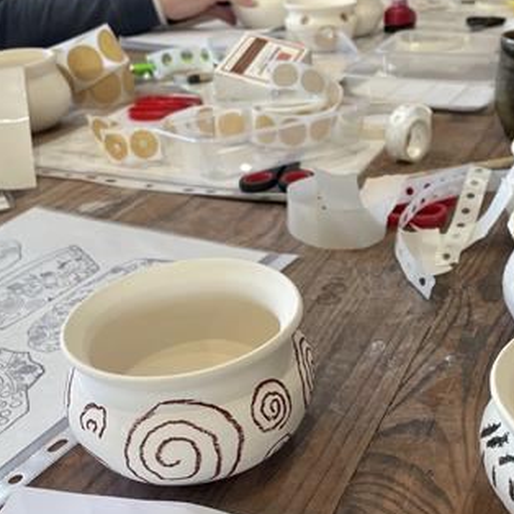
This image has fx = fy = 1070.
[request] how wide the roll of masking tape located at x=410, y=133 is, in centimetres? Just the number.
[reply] 4.7
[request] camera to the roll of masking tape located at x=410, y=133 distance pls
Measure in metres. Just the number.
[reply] 0.886
